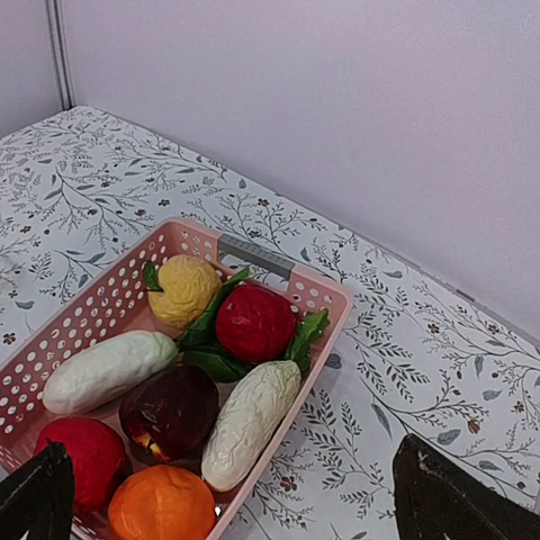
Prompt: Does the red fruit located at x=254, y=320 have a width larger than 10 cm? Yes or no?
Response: No

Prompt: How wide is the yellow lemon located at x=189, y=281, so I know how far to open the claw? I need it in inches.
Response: Around 2.1 in across.

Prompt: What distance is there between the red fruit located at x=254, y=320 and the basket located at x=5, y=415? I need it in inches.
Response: It's about 9.2 in.

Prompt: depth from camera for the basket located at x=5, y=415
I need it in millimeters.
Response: 273 mm.

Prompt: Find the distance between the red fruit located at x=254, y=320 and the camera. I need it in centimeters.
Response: Somewhere near 32.7 cm.

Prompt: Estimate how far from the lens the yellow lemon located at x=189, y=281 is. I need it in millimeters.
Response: Maybe 347 mm.

